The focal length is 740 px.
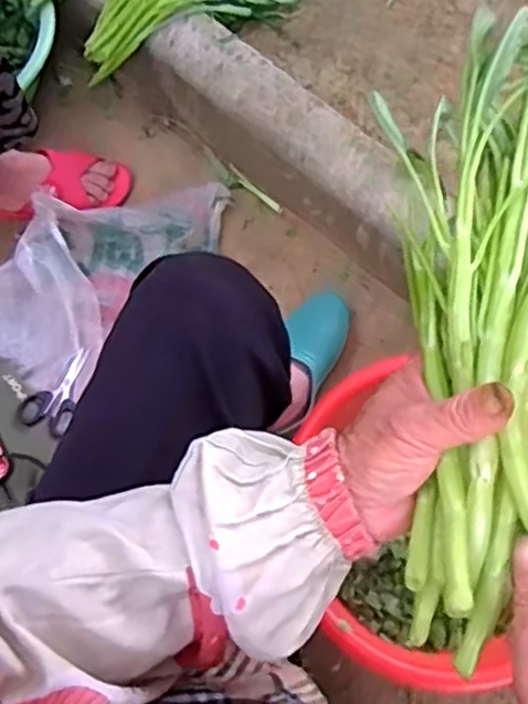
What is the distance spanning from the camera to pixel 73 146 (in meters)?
1.121

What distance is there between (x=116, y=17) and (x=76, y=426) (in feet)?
2.345

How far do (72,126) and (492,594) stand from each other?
0.998 meters

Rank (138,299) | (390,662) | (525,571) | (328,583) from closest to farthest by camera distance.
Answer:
(525,571)
(328,583)
(138,299)
(390,662)

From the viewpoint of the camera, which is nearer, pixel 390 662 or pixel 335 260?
pixel 390 662

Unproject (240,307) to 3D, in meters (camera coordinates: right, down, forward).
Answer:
(-0.017, -0.033, 0.541)

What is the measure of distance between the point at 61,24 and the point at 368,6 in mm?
447

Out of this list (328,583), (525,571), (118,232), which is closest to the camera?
(525,571)

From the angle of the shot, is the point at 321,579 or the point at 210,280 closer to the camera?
the point at 321,579

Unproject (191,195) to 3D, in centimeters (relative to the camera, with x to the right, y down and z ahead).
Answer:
(-10.3, -22.4, 105.9)

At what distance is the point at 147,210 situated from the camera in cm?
104.2

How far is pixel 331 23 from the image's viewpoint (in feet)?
3.541

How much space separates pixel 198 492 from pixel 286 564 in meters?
0.055

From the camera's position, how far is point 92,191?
1.058m

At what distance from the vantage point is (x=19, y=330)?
99.7cm

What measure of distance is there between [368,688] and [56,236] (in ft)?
2.279

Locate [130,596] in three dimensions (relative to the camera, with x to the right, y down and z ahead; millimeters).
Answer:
(-61, 113, 342)

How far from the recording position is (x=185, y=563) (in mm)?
346

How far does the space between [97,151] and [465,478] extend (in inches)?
35.68

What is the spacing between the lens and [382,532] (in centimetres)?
37.0

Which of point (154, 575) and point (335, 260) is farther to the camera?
point (335, 260)

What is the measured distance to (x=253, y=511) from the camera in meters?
0.351

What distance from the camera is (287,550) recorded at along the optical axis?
0.351 metres
